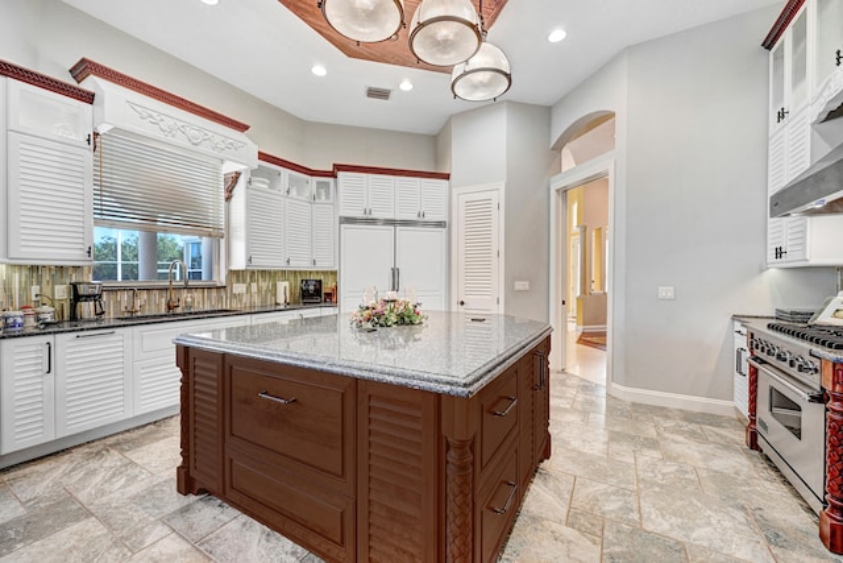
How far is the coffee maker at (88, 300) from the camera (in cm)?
292.0
